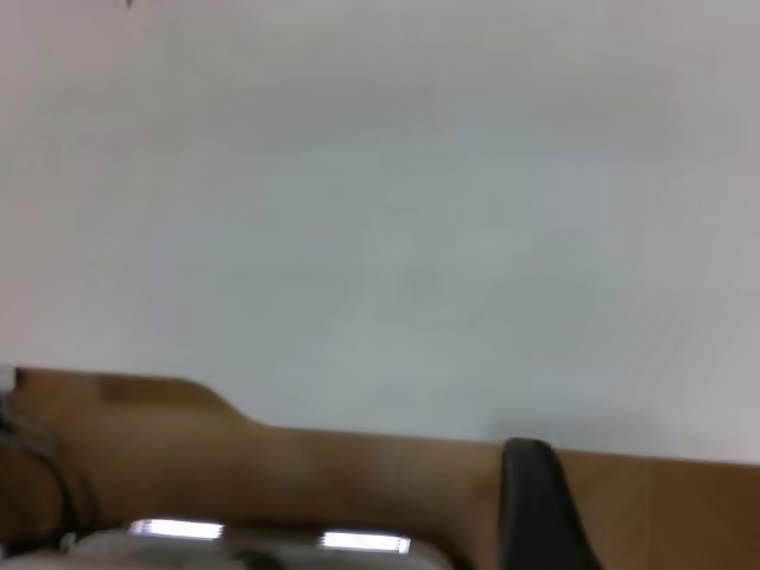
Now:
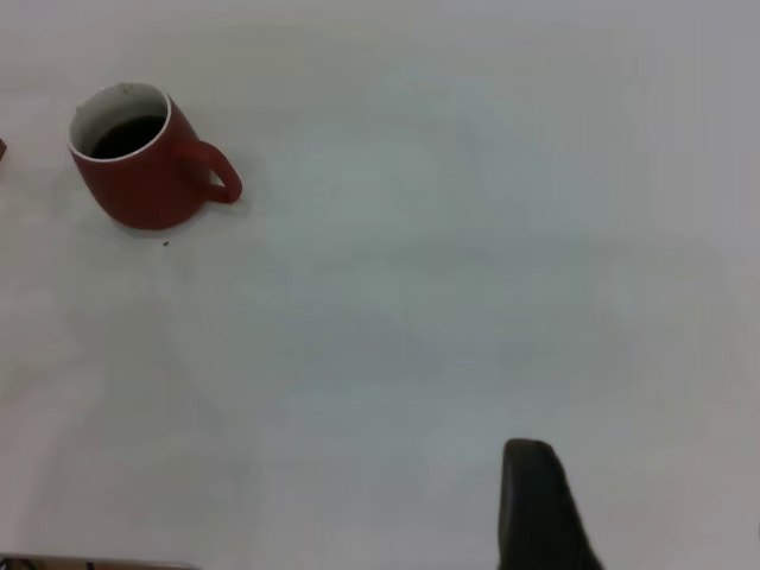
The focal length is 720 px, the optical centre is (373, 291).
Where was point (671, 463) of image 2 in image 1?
[714, 287]
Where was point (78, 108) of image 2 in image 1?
out of view
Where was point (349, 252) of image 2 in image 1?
[363, 31]
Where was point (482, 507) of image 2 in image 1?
[504, 330]
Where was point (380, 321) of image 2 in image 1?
[399, 120]
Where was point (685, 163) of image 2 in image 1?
out of view
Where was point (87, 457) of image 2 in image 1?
[86, 270]
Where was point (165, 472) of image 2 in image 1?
[170, 287]
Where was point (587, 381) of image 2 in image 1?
[631, 194]
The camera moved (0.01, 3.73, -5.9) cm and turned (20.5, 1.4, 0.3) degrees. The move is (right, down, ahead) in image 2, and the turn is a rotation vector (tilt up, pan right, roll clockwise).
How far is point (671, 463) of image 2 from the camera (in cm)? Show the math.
In image 1: (714, 287)
Lens distortion: small
With the camera's turn undone = (714, 287) rotated by (-20.5, -1.4, -0.3) degrees = (714, 552)
Parallax in y = 552 - 463 = 89 px
Pixels from centre = 552 - 291 = 261 px
Depth = (focal length × move down - pixels from centre × move ahead) / parallax = (720 × 3.73 - 261 × (-5.9)) / 89 = (2685.6 - (-1539.9)) / 89 = 4225.5 / 89 = 47.5 cm
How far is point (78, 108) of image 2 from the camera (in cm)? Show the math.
In image 1: out of view, so can't triangulate
Depth by eye ≈ 55.4 cm
